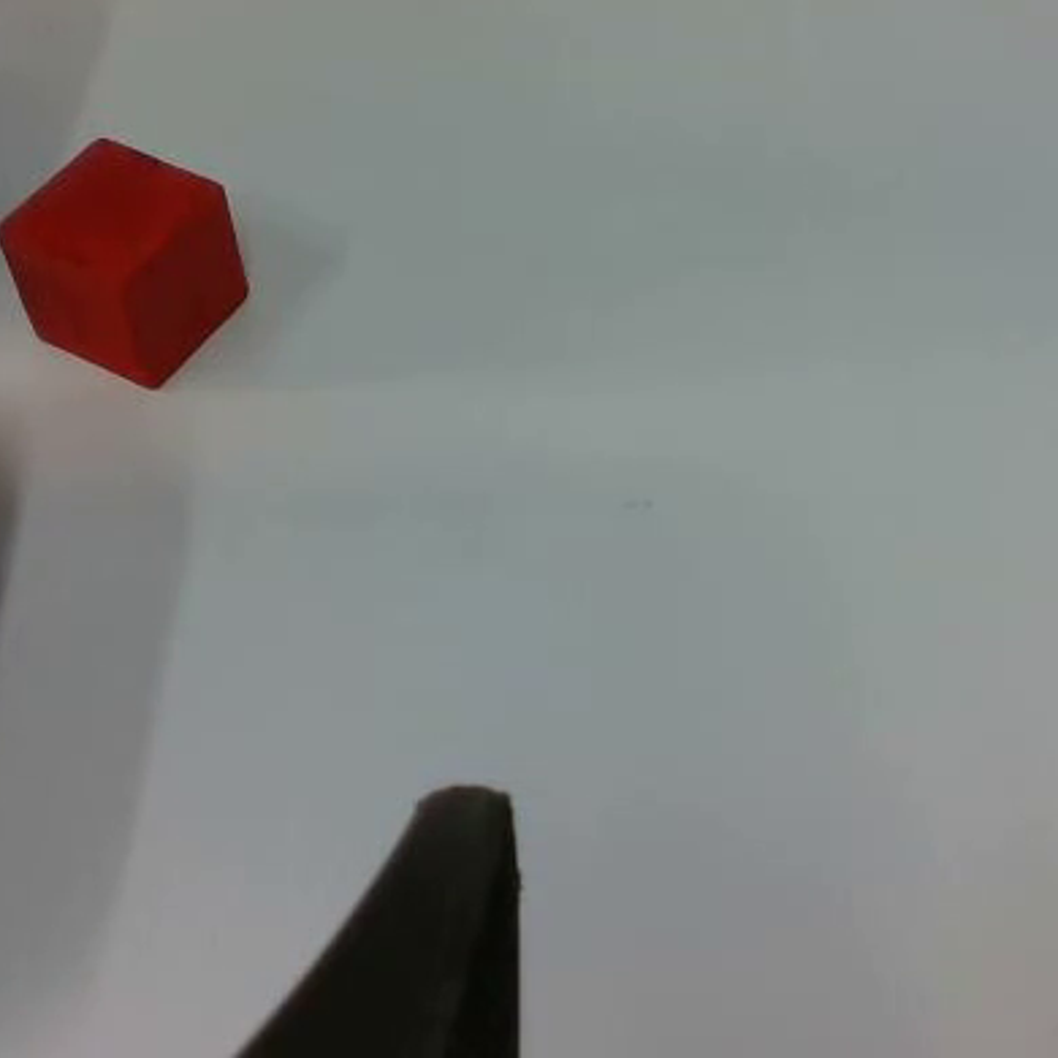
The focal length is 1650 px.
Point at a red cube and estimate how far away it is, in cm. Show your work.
Pixel: (120, 261)
Endpoints: (46, 340), (207, 179)
Span in pixels = √((207 - 46)² + (340 - 179)²) = 228 px
Actual span ≈ 7.5 cm
Distance = focal length · actual span / span in pixels = 1650 · 7.5 / 228 = 54.3 cm
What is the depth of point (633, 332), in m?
0.535
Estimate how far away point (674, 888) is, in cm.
41.1
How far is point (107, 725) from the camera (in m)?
0.445
